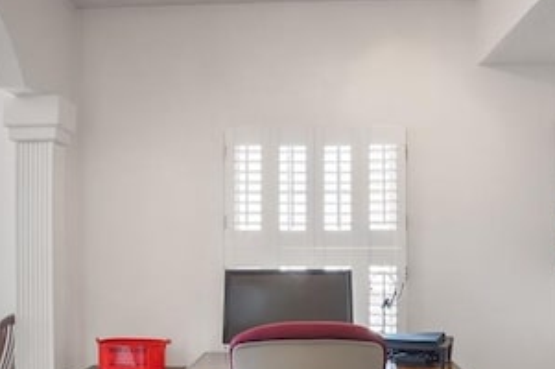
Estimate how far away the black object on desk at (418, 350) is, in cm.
269.5
